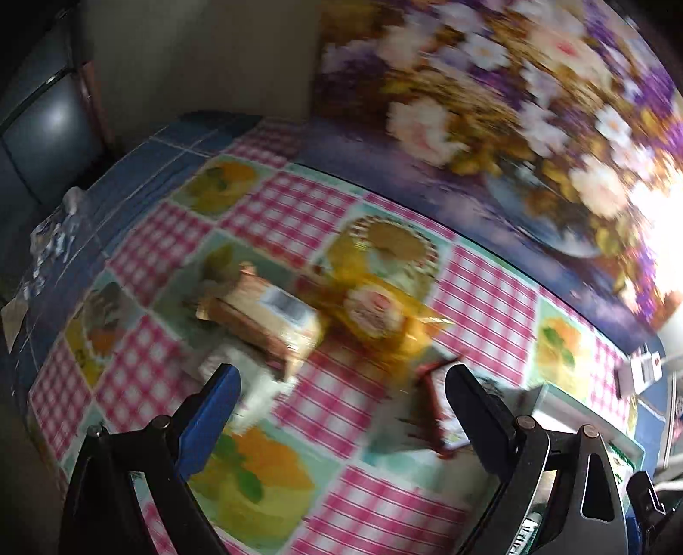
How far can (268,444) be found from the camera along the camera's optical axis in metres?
0.169

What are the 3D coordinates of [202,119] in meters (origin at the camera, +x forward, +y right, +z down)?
(0.450, -0.307, -0.356)

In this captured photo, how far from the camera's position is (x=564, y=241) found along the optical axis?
213 mm

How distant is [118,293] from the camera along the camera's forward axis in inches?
9.02

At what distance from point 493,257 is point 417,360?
0.531ft

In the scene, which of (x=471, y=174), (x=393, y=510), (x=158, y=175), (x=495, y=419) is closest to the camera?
(x=495, y=419)

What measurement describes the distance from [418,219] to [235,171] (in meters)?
0.258

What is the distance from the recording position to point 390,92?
0.747 feet

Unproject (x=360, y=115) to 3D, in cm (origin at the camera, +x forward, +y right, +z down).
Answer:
(26.1, 2.1, -18.5)

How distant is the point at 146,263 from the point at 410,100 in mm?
345

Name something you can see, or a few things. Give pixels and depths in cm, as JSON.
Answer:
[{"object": "yellow snack", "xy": [377, 310], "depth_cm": 18.4}]

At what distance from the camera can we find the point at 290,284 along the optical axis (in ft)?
0.796

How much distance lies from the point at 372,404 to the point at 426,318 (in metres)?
0.080

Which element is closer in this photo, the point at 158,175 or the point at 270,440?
the point at 270,440

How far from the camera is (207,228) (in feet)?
0.909

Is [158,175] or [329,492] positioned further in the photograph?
[158,175]

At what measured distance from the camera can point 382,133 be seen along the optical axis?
0.859 ft

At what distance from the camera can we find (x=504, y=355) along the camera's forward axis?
0.213 m
